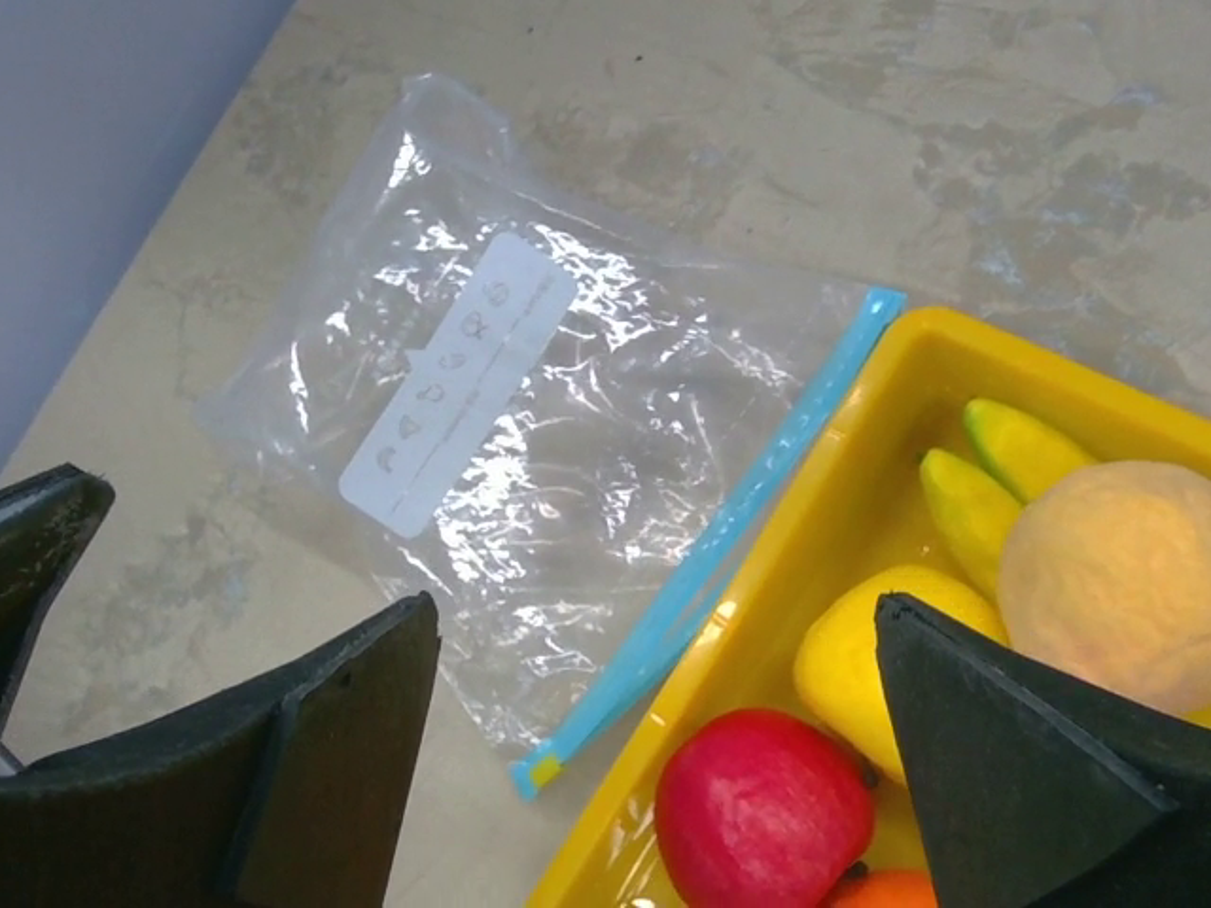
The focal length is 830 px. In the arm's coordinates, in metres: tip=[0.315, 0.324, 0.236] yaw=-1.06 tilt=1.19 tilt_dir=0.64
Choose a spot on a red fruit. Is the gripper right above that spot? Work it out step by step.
Red fruit: pixel (765, 803)
Going straight down, the gripper lands at: (802, 687)
Offset right in the image ≈ -0.014 m
Offset up in the image ≈ -0.037 m
Image right, in the arm's axes = (cos(yaw), sin(yaw)) = (cos(-1.06), sin(-1.06)) = (0.489, -0.872)
Image up, in the arm's axes = (-sin(yaw), cos(yaw)) = (0.872, 0.489)
Move = offset right × image right + offset up × image up = -0.014 × (0.489, -0.872) + (-0.037) × (0.872, 0.489) = (-0.039, -0.006) m
Target = tip + move = (0.315, 0.324) + (-0.039, -0.006) = (0.276, 0.318) m
Length of the move = √((-0.039)² + (-0.006)²) = 0.039 m
Lined up (within 0.02 m)? 0.039 ≥ 0.02, so no
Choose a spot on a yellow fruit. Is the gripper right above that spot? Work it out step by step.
Yellow fruit: pixel (977, 509)
Going straight down, the gripper lands at: (802, 687)
Offset right in the image ≈ 0.067 m
Offset up in the image ≈ 0.064 m
Image right, in the arm's axes = (cos(yaw), sin(yaw)) = (cos(-1.06), sin(-1.06)) = (0.489, -0.872)
Image up, in the arm's axes = (-sin(yaw), cos(yaw)) = (0.872, 0.489)
Move = offset right × image right + offset up × image up = 0.067 × (0.489, -0.872) + 0.064 × (0.872, 0.489) = (0.089, -0.027) m
Target = tip + move = (0.315, 0.324) + (0.089, -0.027) = (0.404, 0.297) m
Length of the move = √(0.089² + (-0.027)²) = 0.093 m
Lined up (within 0.02 m)? 0.093 ≥ 0.02, so no
